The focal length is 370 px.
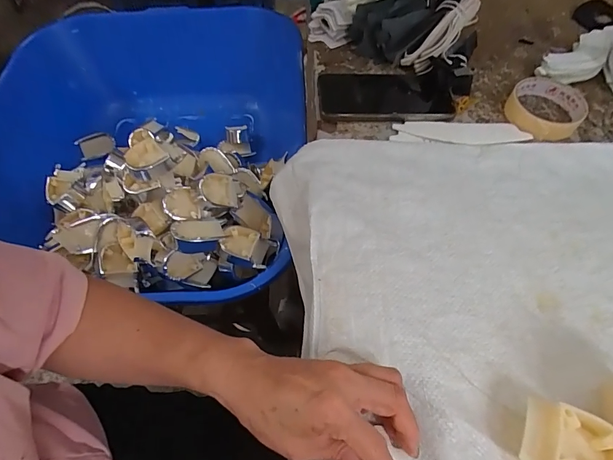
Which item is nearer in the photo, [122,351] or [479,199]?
[122,351]

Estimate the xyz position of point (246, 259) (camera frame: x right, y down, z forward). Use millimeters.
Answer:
(-78, 39, 478)

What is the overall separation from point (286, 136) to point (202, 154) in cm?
22.9

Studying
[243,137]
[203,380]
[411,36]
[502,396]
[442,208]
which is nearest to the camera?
[203,380]

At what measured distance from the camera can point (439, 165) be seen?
0.411m

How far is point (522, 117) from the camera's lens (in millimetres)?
450

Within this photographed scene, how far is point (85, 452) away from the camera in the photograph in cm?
29.1

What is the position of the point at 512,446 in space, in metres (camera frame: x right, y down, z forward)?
(0.150, 0.157, 0.268)

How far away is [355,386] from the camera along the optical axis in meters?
0.245

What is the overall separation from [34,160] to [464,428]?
2.634 ft

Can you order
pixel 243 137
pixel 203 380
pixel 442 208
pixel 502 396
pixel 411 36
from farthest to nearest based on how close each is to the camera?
1. pixel 243 137
2. pixel 411 36
3. pixel 442 208
4. pixel 502 396
5. pixel 203 380

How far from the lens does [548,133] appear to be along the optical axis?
0.436 m

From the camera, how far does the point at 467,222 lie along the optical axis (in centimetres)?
37.3

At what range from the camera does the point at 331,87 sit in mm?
517

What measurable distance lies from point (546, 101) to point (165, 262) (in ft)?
1.759

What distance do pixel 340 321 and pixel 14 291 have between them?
235 millimetres

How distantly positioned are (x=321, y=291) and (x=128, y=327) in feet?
0.520

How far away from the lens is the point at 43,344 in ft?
0.853

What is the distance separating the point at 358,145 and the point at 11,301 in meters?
0.334

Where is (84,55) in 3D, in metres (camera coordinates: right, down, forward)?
(-0.426, -0.334, 0.716)

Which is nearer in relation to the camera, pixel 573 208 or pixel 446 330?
pixel 446 330

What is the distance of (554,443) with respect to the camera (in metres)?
0.243

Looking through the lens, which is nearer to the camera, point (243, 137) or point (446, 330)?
point (446, 330)
